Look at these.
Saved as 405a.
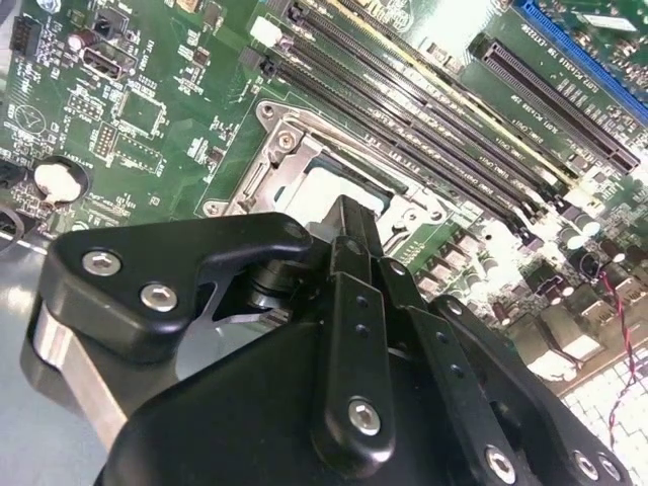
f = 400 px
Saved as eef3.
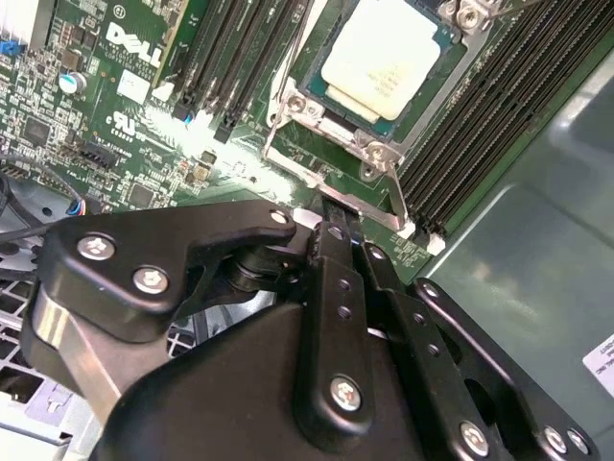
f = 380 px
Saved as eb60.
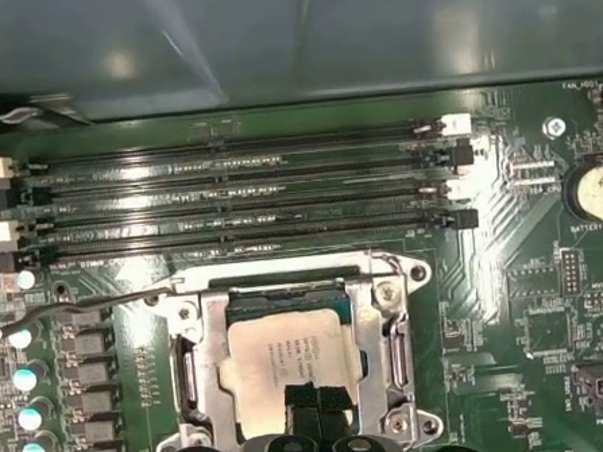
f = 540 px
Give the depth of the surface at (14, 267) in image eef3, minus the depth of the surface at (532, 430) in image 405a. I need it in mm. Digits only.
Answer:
147
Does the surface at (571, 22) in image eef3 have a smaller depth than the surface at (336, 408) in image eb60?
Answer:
nope
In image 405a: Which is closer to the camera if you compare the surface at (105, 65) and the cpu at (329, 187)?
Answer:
surface at (105, 65)
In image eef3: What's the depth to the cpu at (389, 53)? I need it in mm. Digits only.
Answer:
170
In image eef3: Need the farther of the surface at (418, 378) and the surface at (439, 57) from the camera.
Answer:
surface at (439, 57)
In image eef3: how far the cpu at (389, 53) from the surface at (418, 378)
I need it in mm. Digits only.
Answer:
145
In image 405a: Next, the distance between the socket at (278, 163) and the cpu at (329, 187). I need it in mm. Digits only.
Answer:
25
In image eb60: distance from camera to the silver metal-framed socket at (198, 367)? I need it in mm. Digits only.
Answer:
186
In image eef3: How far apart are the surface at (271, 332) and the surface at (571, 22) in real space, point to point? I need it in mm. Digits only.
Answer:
195
